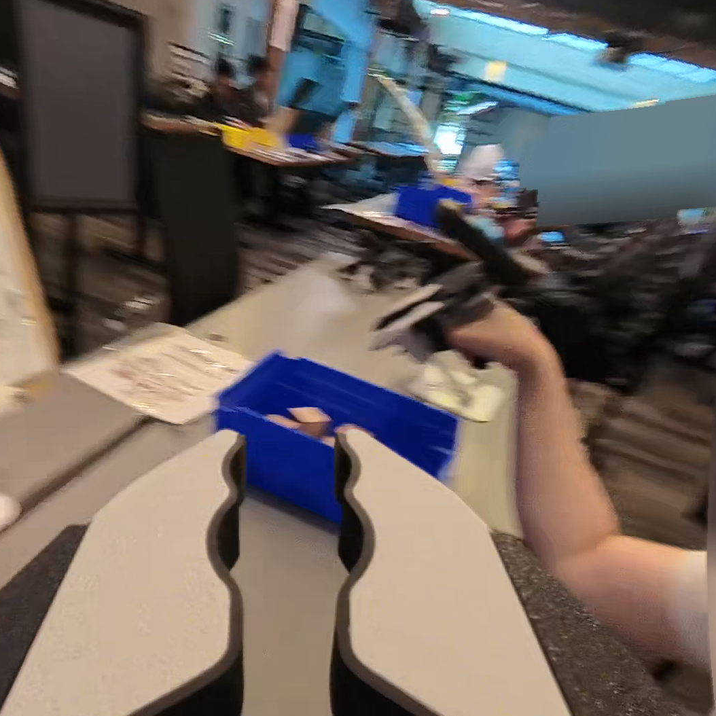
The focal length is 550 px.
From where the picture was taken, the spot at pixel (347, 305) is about 1.62 m away.
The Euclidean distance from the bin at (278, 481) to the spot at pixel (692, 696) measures 1.52 m.
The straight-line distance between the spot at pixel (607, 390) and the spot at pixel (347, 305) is 2.92 m.
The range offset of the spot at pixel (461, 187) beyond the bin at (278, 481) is 2.44 m.
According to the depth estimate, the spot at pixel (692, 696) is 1.45 m from the camera.
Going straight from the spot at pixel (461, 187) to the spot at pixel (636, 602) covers 2.75 m.
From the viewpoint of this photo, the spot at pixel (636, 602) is 0.52 m away.
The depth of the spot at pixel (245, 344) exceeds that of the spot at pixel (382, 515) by 1.06 m.
